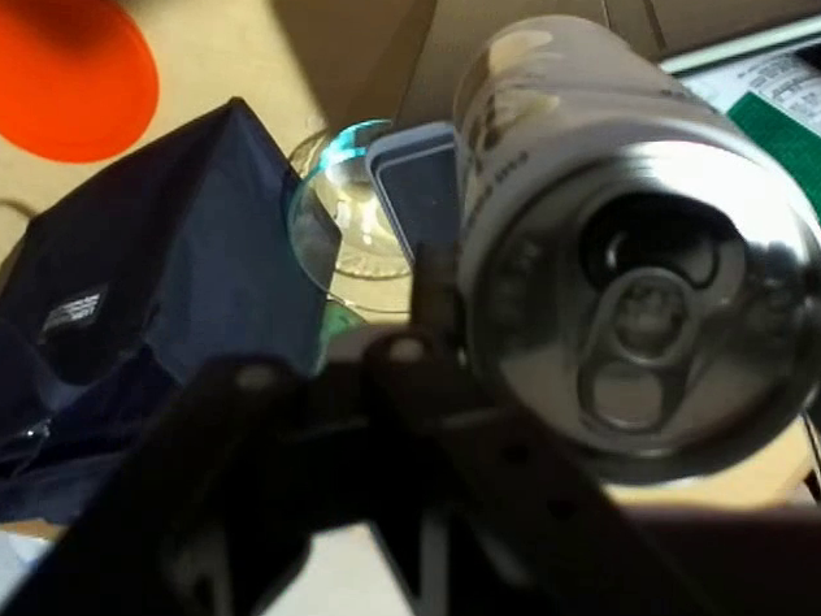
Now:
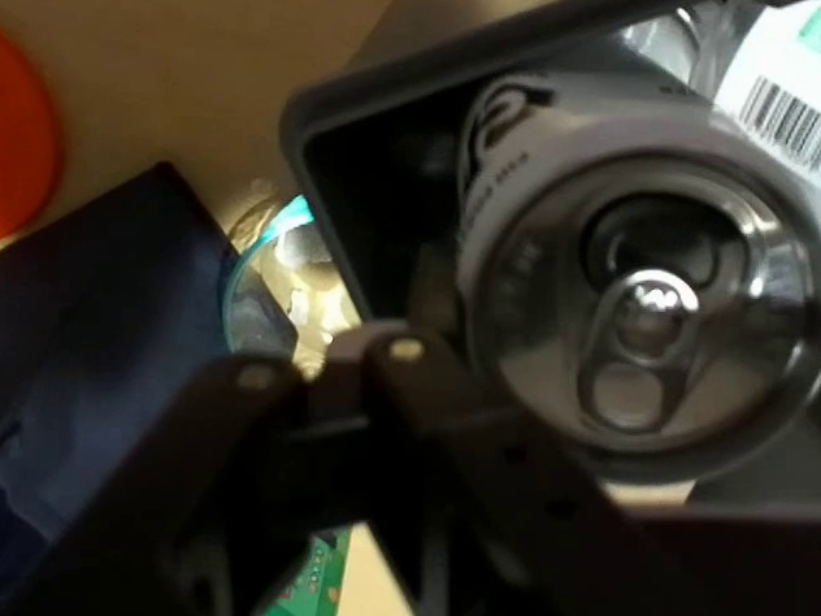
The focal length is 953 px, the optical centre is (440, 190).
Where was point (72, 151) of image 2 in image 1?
[165, 91]
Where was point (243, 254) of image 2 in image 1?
[303, 178]
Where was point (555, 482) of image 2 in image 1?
on the gripper
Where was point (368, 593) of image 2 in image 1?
hidden
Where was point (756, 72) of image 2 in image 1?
hidden
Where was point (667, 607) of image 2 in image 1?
on the gripper
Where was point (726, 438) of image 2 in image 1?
moved
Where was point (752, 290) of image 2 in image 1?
moved
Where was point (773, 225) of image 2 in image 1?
moved
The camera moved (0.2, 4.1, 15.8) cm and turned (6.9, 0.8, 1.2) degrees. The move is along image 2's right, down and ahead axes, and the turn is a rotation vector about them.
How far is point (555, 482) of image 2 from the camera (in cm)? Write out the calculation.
Match in image 1: it moves with the camera, so can't triangulate
Depth ≈ 9.1 cm
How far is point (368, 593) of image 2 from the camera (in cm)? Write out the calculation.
Match in image 1: hidden, so can't triangulate
Depth ≈ 71.5 cm
